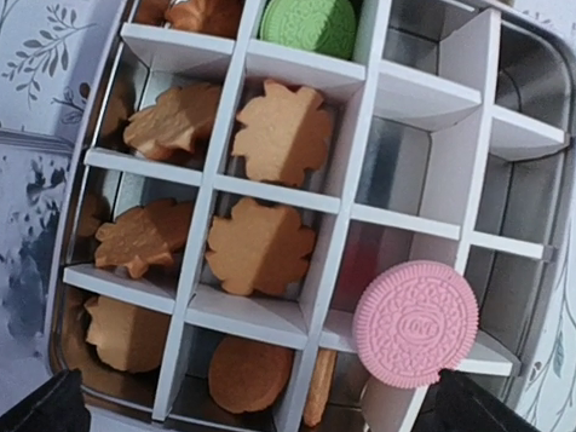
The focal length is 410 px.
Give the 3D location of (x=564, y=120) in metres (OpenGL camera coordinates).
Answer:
(0.116, 0.038, -0.143)

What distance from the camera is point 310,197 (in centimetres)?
13.2

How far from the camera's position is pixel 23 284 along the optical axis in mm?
172

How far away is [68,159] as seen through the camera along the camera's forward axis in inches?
6.78

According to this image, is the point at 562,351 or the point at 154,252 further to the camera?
the point at 562,351

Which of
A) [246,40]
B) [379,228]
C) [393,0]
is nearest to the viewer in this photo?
[246,40]

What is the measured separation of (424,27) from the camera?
0.166 m

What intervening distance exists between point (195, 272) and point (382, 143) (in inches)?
3.96

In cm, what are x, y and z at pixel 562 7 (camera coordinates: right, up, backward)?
(17.0, 12.2, -19.1)

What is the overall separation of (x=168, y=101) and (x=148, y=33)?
0.122ft

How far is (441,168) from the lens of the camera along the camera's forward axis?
167 mm

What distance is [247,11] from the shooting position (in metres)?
0.128

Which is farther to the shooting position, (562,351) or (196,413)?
(562,351)

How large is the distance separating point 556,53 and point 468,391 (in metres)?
0.140

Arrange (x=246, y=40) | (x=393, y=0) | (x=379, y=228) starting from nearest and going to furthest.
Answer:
(x=246, y=40) < (x=393, y=0) < (x=379, y=228)

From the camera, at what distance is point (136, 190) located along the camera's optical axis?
0.570ft

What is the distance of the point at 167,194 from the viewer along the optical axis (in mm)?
173

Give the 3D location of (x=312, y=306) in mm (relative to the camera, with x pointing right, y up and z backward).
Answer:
(9, -31, -140)

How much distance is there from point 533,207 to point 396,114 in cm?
7.3

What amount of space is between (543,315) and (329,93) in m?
0.121

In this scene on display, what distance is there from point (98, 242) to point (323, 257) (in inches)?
3.48

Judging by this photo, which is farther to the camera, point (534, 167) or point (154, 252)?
point (534, 167)

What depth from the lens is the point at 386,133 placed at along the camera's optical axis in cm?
18.0
